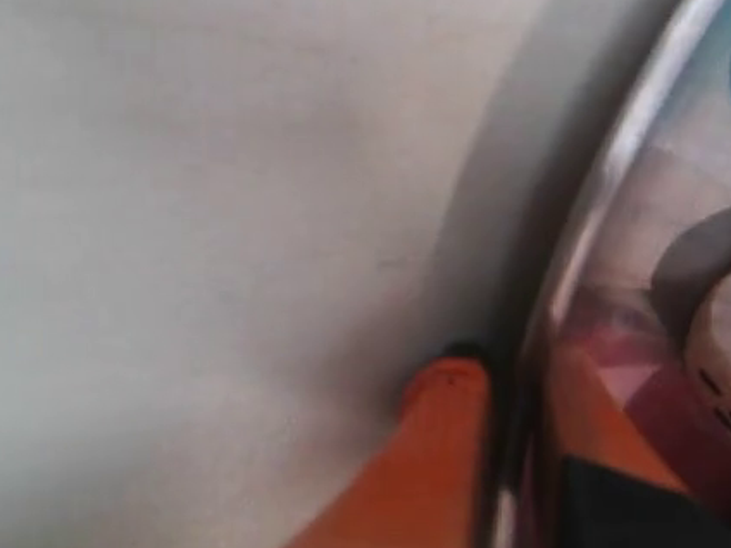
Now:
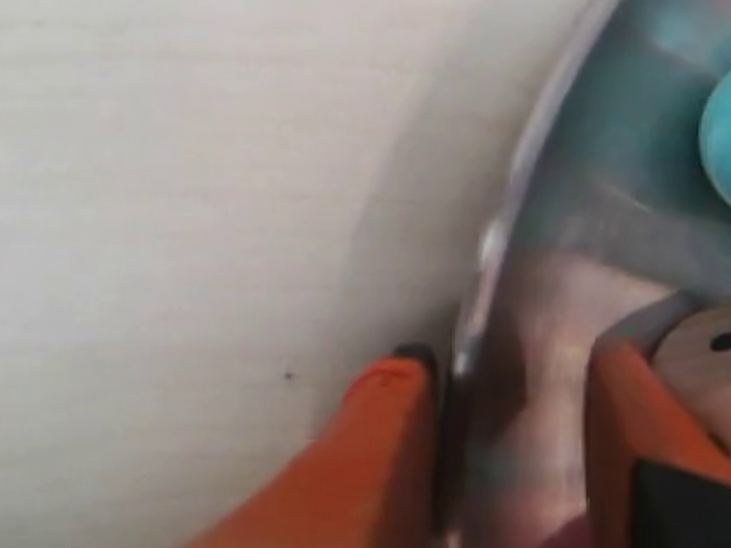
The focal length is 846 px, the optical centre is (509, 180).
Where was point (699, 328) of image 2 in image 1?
moved
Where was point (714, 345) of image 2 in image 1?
moved
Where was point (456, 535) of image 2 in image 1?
moved
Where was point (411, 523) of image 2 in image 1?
on the gripper
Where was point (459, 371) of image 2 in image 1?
on the gripper
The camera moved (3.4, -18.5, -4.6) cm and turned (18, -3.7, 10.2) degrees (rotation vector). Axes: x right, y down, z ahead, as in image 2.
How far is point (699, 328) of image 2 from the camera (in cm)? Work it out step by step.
Same point in image 1: it moved, so can't triangulate
Depth ~ 14.4 cm
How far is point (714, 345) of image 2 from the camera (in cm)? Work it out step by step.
Same point in image 1: it moved, so can't triangulate
Depth ~ 14.1 cm
